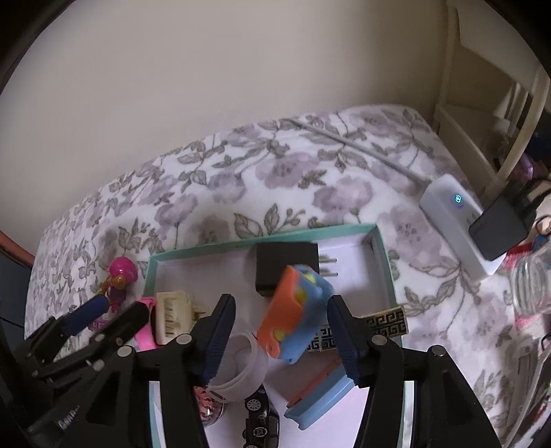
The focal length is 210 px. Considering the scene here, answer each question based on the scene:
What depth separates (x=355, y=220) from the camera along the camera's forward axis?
8.06 inches

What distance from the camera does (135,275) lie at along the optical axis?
0.228 meters

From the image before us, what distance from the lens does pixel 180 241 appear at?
0.240 metres

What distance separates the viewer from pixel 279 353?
0.137m

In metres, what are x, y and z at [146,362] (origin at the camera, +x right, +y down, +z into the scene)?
(-0.052, 0.046, 0.061)

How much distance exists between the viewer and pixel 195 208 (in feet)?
0.840

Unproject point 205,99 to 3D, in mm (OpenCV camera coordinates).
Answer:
(-125, -243, 284)

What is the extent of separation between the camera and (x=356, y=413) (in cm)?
12.6

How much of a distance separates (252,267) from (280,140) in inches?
7.46

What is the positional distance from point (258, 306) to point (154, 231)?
184mm

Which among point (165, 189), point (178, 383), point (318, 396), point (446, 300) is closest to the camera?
point (178, 383)

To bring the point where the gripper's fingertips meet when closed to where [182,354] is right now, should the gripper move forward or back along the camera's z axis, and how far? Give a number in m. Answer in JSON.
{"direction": "back", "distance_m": 0.065}

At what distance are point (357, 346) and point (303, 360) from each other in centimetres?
10.5

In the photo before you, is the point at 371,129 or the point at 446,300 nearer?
the point at 446,300

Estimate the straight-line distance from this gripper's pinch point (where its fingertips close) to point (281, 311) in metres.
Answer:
0.009

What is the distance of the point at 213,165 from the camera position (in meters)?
0.286

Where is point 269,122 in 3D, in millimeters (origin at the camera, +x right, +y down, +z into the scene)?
(-16, -195, 305)

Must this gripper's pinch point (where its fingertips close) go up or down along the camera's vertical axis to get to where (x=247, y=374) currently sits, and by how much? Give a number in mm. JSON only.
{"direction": "down", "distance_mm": 52}

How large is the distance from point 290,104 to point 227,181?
0.184 metres

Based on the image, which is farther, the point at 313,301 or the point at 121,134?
the point at 121,134

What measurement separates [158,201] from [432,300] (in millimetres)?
368

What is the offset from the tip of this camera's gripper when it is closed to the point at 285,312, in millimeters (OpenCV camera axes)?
(3, 8, 2)

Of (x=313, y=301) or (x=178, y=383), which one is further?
(x=313, y=301)

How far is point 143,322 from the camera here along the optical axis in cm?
12.4

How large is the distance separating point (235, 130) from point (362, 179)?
0.222m

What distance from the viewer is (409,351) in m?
0.068

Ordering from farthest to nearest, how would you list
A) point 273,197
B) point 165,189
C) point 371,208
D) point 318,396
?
point 165,189 > point 273,197 > point 371,208 > point 318,396
